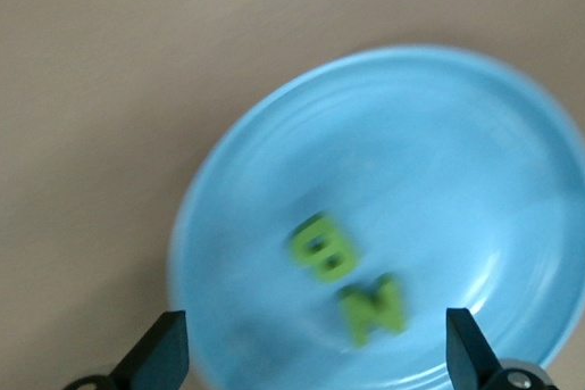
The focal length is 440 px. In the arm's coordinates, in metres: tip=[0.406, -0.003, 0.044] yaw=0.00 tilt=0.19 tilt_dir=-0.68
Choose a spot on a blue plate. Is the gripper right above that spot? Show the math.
Blue plate: at (450, 173)
Spot straight below the gripper: (307, 261)
Error right in the picture ≈ 0.071 m
Error up in the picture ≈ 0.038 m
Picture right, in the arm's axes = (cos(yaw), sin(yaw)) = (cos(0.00), sin(0.00)) = (1.000, 0.000)
Picture up, in the arm's axes = (-sin(yaw), cos(yaw)) = (0.000, 1.000)
Move = error right * picture right + error up * picture up = 0.071 * (1.000, 0.000) + 0.038 * (0.000, 1.000) = (0.071, 0.038) m
Goal = tip + move = (0.406, -0.003) + (0.071, 0.038) = (0.477, 0.035) m
Distance to move = sqrt(0.071^2 + 0.038^2) = 0.081 m
Lined up (within 0.02 m)? 0.081 >= 0.02, so no
